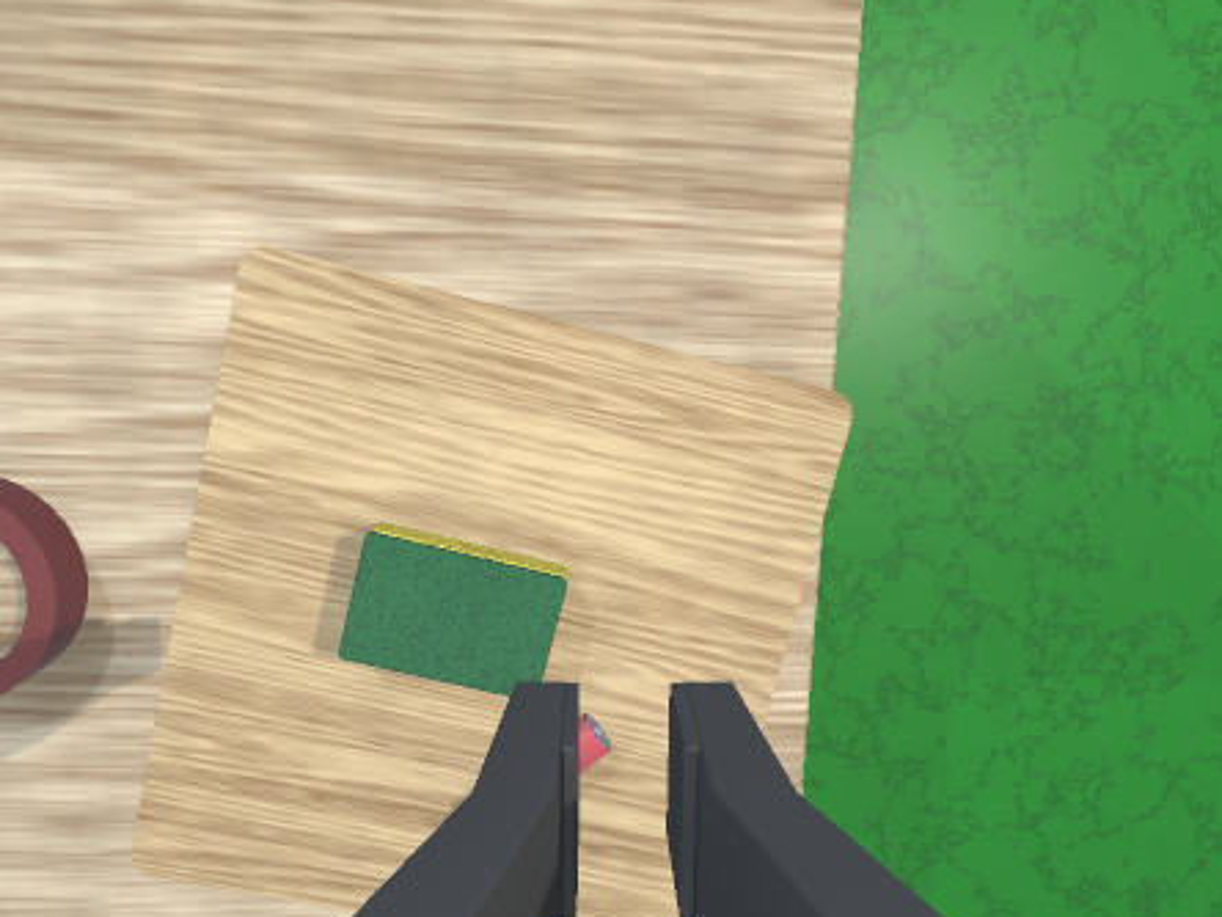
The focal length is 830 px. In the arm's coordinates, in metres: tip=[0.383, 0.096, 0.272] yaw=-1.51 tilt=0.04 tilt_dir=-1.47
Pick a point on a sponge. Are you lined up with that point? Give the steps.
Sponge: pixel (452, 609)
Spot straight below the gripper: (580, 468)
Offset right in the image ≈ -0.057 m
Offset up in the image ≈ -0.059 m
Image right, in the arm's axes = (cos(yaw), sin(yaw)) = (cos(-1.51), sin(-1.51)) = (0.061, -0.998)
Image up, in the arm's axes = (-sin(yaw), cos(yaw)) = (0.998, 0.061)
Move = offset right * image right + offset up * image up = -0.057 * (0.061, -0.998) + (-0.059) * (0.998, 0.061) = (-0.062, 0.053) m
New position = tip + move = (0.383, 0.096) + (-0.062, 0.053) = (0.321, 0.149) m
Distance to move = sqrt((-0.062)^2 + 0.053^2) = 0.082 m
Lined up (within 0.02 m)? 0.082 >= 0.02, so no
